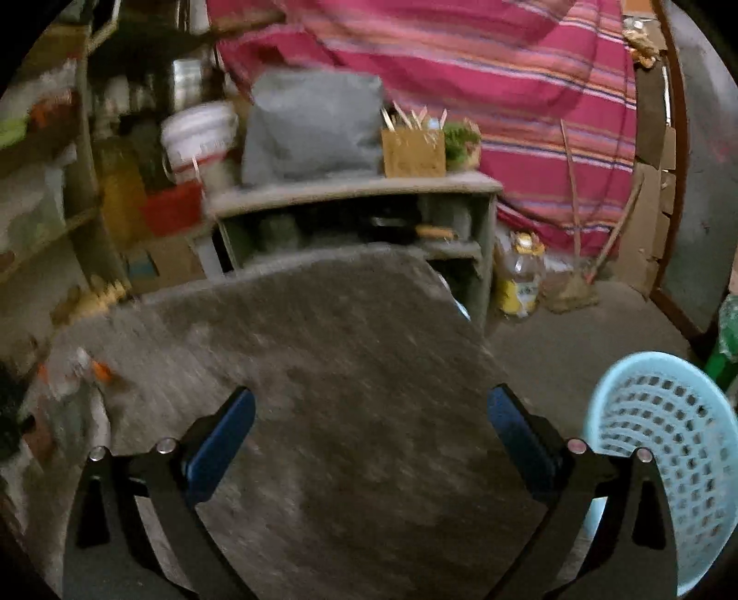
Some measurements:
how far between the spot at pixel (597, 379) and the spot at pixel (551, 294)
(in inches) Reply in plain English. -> I'd say 18.3 in.
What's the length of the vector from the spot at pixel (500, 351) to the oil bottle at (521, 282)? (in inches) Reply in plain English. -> Somewhere around 10.2 in.
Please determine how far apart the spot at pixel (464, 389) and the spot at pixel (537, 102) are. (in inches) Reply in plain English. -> The distance is about 46.2 in.
